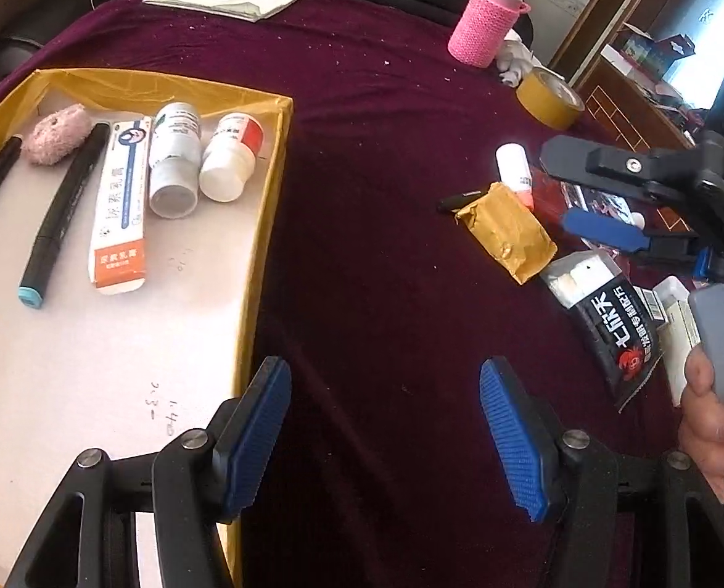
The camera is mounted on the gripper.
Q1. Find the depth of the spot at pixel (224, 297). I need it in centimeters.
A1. 19cm

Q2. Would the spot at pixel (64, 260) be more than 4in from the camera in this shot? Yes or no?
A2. Yes

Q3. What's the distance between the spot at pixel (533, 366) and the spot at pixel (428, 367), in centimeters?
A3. 8cm

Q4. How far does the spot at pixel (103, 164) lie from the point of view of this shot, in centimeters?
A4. 19cm

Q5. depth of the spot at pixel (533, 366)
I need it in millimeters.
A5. 230mm

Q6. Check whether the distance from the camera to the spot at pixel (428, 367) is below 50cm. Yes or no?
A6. Yes

